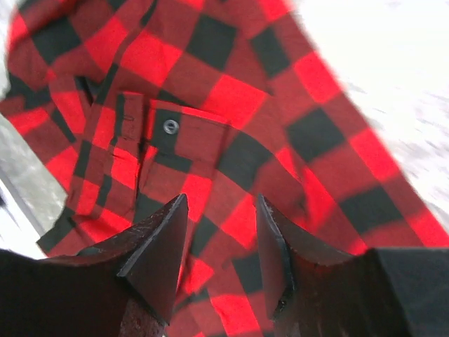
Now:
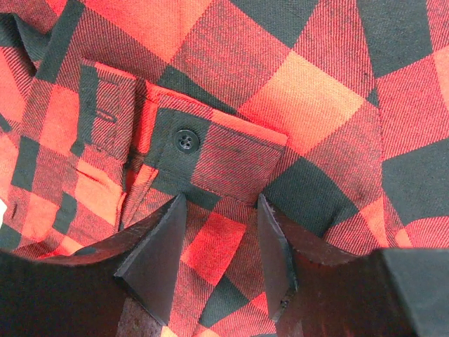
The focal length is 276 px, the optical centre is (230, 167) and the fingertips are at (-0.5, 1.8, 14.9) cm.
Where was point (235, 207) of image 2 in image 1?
[202, 167]
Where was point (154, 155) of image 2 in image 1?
[156, 137]
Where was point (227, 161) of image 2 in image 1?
[194, 136]
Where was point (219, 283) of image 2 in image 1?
[200, 221]
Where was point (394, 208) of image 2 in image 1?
[297, 153]
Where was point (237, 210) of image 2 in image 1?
[204, 169]
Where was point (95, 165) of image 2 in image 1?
[123, 148]
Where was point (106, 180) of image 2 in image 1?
[129, 156]
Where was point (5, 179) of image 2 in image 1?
[68, 174]
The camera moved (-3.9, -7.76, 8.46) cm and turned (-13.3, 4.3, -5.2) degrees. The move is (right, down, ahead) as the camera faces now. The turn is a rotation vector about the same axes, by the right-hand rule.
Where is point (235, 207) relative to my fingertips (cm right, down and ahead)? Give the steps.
Match in image 1: (202, 167)
Lens distortion: small
With the camera's turn undone = (202, 167) rotated by (13.3, -4.3, 5.2) degrees = (183, 98)
Shift in y = 98 - 207 = -109 px
Pixels from centre = 98 - 167 = -69 px
Depth = (focal length * move down - pixels from centre * move ahead) / shift = (276 * (-7.76) - (-69) * 8.46) / (-109) = (-2141.76 - (-583.74)) / (-109) = -1558.02 / (-109) = 14.3 cm
Right of the camera = (x - centre x) * depth / focal length = (235 - 230) * 14.3 / 276 = 0.3 cm
Down from the camera = (y - centre y) * depth / focal length = (207 - 167) * 14.3 / 276 = 2.1 cm
Offset = (right, down, depth) - fingertips = (0.3, 2.1, 14.3) - (-0.5, 1.8, 14.9) = (0.8, 0.3, -0.6) cm
Would closing now pinch that exact spot? yes
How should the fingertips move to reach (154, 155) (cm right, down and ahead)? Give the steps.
Match in image 1: (156, 137)
Lens distortion: small
With the camera's turn undone = (156, 137) rotated by (13.3, -4.3, 5.2) degrees = (135, 59)
Shift in y = 59 - 155 = -96 px
Pixels from centre = 59 - 167 = -108 px
Depth = (focal length * move down - pixels from centre * move ahead) / shift = (276 * (-7.76) - (-108) * 8.46) / (-96) = (-2141.76 - (-913.68)) / (-96) = -1228.08 / (-96) = 12.8 cm
Right of the camera = (x - centre x) * depth / focal length = (154 - 230) * 12.8 / 276 = -3.5 cm
Down from the camera = (y - centre y) * depth / focal length = (155 - 167) * 12.8 / 276 = -0.6 cm
Offset = (right, down, depth) - fingertips = (-3.5, -0.6, 12.8) - (-0.5, 1.8, 14.9) = (-3.0, -2.4, -2.1) cm
Would closing now pinch that exact spot? no
